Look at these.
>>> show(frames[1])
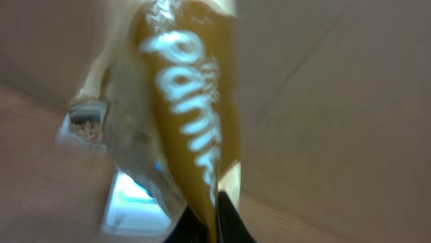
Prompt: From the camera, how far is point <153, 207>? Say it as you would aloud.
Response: Three hundred forty-five millimetres.

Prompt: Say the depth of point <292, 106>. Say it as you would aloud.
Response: Three hundred eighteen millimetres.

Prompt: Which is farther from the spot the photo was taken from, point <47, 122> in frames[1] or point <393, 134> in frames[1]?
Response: Point <47, 122> in frames[1].

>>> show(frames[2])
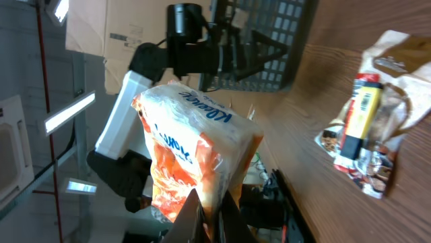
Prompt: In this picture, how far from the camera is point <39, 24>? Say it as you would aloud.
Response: Two thousand three hundred twenty-five millimetres.

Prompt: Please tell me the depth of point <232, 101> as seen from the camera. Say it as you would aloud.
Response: One thousand two millimetres.

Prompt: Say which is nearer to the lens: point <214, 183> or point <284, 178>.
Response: Point <214, 183>.

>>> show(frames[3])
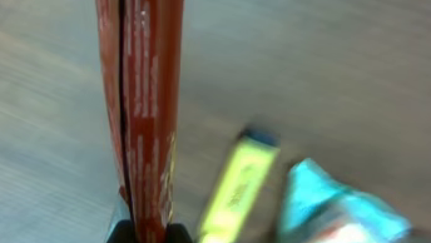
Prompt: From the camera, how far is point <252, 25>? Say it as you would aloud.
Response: Two hundred sixty-one millimetres.

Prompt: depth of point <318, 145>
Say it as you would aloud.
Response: Two hundred ninety millimetres.

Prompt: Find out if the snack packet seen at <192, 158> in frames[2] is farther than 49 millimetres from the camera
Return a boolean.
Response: True

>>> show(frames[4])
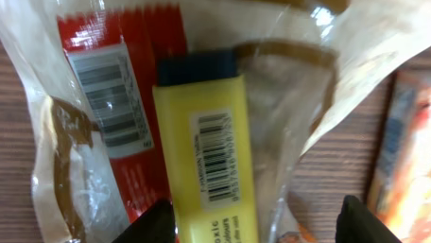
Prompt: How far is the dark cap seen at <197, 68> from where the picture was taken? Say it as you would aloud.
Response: Eighty-six millimetres.

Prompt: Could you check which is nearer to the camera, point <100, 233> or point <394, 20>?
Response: Point <394, 20>.

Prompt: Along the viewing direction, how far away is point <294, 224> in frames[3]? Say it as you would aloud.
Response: Two hundred eighty-eight millimetres.

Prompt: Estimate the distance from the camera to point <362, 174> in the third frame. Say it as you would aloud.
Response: Two hundred ninety-nine millimetres.

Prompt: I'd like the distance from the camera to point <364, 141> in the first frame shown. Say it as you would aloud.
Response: Three hundred twenty-eight millimetres.

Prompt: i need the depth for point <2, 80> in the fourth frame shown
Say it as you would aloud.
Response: One hundred thirty millimetres.

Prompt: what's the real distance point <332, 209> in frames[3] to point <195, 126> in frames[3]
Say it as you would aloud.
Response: One hundred one millimetres.

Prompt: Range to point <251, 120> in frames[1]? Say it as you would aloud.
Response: Three hundred forty-nine millimetres.

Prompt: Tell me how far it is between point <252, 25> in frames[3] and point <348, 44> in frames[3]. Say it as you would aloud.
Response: Sixty-three millimetres.

